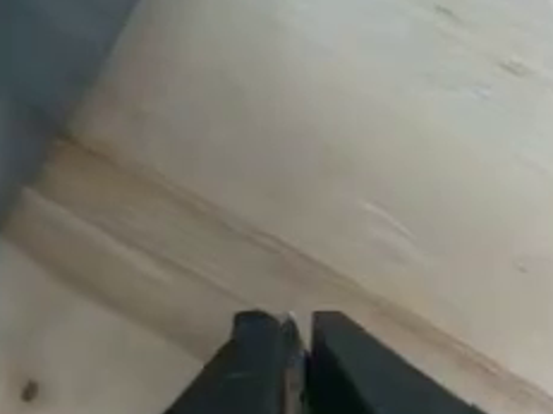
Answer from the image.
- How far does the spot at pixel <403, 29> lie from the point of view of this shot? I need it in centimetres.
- 11 cm.
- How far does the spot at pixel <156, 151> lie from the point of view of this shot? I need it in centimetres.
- 12 cm.
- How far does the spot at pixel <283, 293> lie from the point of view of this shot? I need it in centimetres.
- 12 cm.
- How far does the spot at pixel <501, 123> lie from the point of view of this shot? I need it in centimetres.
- 11 cm.
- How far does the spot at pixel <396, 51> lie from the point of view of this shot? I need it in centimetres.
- 11 cm.
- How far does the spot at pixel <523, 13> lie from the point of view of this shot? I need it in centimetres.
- 11 cm.
